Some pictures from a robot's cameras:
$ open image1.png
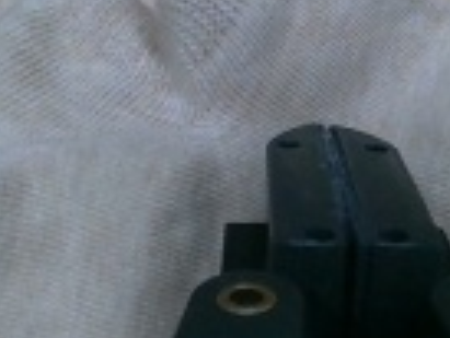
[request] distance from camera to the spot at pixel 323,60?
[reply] 10.3 cm
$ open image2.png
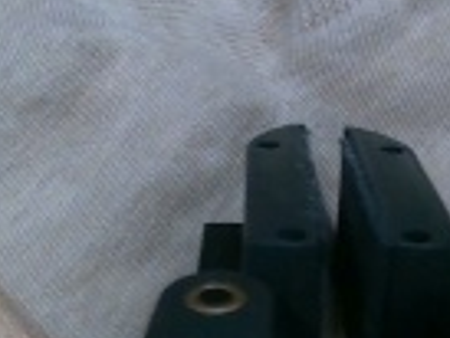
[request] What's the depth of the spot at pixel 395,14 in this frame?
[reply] 10.8 cm
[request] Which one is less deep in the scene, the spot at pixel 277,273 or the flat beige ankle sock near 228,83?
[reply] the spot at pixel 277,273
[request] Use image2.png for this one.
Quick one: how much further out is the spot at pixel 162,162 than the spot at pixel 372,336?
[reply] 2.9 cm
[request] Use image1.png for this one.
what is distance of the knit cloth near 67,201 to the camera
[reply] 9.5 cm
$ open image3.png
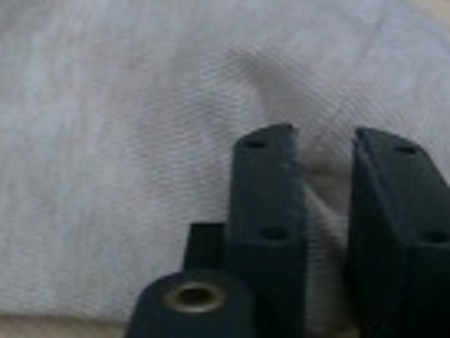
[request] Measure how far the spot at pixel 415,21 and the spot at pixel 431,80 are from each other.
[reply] 1.5 cm
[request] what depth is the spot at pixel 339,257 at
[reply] 9.5 cm
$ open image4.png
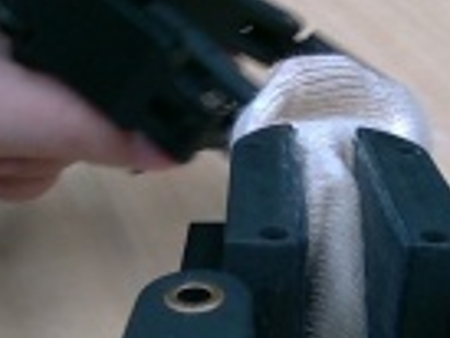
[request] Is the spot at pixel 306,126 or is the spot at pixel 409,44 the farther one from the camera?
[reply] the spot at pixel 409,44
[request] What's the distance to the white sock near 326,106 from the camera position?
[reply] 10.3 cm
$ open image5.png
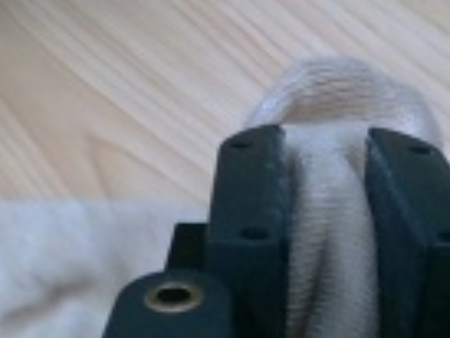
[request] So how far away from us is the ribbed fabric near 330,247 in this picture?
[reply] 9.3 cm
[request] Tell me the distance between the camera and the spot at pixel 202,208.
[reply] 17.5 cm
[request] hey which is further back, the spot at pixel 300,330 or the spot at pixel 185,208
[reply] the spot at pixel 185,208
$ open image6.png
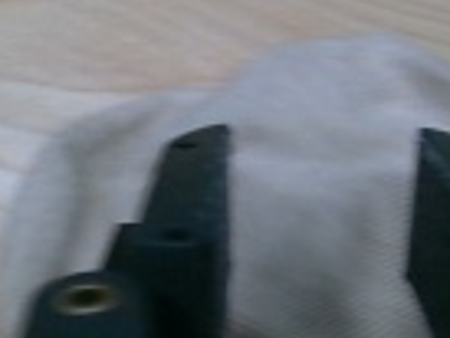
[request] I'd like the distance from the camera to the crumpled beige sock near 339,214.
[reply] 10.5 cm
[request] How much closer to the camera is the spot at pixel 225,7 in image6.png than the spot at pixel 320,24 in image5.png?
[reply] 3.7 cm
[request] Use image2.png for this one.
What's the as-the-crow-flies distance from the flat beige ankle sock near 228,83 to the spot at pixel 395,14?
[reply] 2.8 cm
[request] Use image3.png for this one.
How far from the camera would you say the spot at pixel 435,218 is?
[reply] 7.5 cm
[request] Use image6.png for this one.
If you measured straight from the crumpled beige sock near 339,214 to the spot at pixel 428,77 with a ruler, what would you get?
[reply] 3.9 cm
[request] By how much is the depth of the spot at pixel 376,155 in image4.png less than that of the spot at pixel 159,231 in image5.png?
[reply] 8.1 cm
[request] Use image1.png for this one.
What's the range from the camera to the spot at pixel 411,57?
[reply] 10.3 cm
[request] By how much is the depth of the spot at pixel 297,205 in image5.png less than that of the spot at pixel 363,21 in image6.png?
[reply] 8.1 cm
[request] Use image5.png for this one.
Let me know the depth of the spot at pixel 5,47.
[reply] 21.9 cm
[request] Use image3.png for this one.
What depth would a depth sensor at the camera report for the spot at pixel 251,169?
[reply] 8.5 cm
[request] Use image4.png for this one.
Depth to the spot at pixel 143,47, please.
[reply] 18.1 cm
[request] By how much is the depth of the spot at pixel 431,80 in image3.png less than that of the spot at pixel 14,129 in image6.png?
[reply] 5.2 cm
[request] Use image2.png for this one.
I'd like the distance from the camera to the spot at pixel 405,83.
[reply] 10.3 cm
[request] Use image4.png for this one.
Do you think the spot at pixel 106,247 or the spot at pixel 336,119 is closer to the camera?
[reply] the spot at pixel 336,119
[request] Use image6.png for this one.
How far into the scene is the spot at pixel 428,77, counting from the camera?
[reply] 12.9 cm
